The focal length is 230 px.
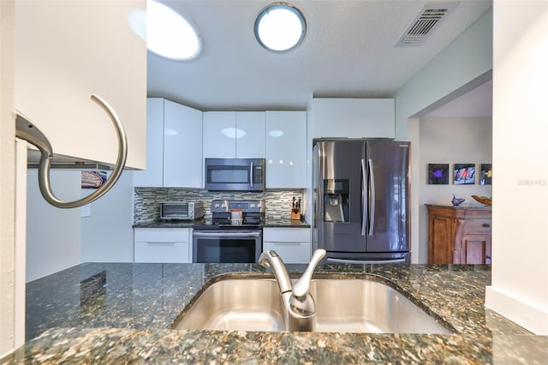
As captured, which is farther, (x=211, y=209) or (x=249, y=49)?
(x=211, y=209)

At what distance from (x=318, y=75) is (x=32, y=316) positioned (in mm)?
2307

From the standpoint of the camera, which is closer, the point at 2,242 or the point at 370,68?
the point at 2,242

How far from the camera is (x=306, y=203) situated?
2.90 meters

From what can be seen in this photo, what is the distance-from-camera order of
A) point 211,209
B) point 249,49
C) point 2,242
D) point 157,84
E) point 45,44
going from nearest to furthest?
point 2,242 < point 45,44 < point 249,49 < point 157,84 < point 211,209

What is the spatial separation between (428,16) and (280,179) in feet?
6.39

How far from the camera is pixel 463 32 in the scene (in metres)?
1.55

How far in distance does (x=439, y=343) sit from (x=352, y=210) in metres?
1.84

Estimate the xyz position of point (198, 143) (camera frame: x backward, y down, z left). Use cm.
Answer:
(-282, -48, 93)

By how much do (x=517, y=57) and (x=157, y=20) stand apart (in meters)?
1.86

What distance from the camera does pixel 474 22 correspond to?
147cm

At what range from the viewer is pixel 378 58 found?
6.16 feet

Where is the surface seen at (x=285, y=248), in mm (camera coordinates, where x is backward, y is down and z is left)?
(-2512, 716, -126)

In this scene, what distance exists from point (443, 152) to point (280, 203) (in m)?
2.39

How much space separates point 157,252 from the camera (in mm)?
2488

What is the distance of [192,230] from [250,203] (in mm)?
808

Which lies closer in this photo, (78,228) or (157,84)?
(78,228)

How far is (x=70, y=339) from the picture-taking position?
0.40m

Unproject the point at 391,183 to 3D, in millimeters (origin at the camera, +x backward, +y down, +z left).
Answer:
(-2162, 12, -1108)

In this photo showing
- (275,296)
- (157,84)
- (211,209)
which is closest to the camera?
(275,296)

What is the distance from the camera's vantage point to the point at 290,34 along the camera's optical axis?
5.38 ft

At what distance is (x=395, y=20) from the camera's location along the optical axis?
147 cm

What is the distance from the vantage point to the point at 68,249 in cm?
109
